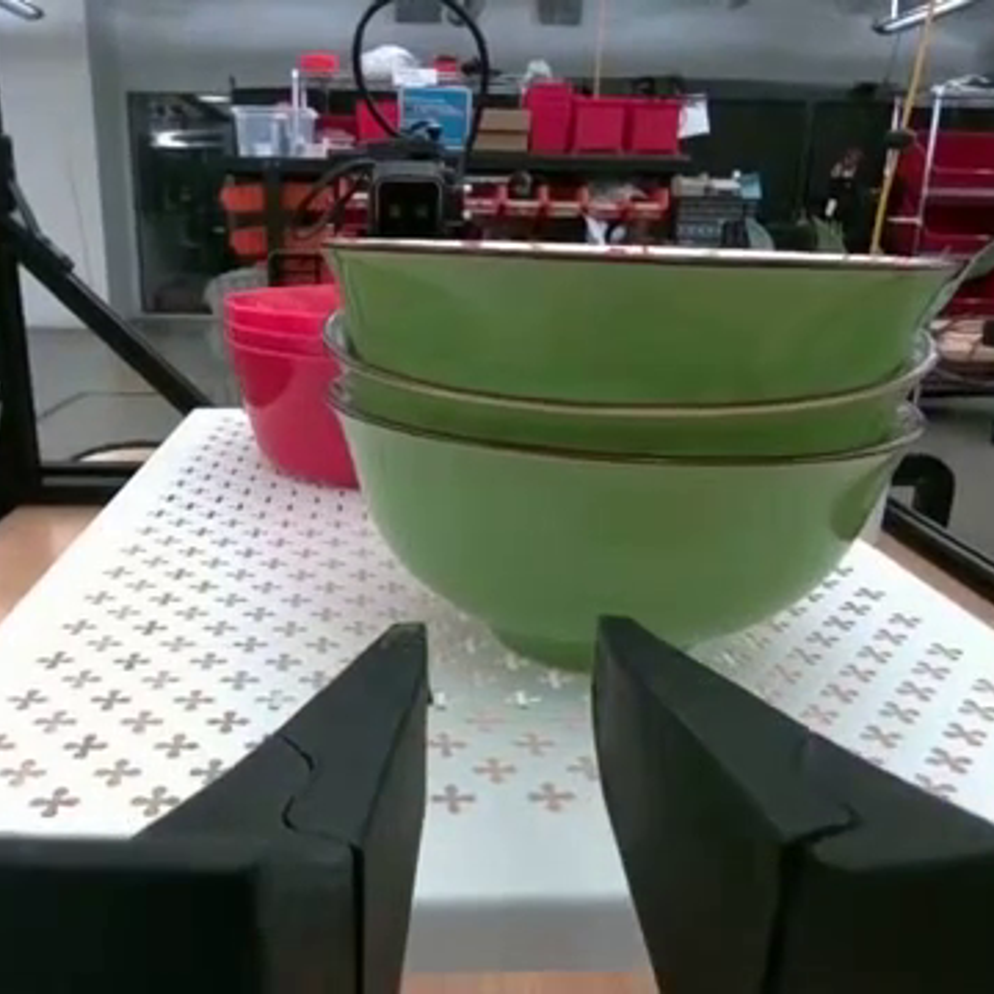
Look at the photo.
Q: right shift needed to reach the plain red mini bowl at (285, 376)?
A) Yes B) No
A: B
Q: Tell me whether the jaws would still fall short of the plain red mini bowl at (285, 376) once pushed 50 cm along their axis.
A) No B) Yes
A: A
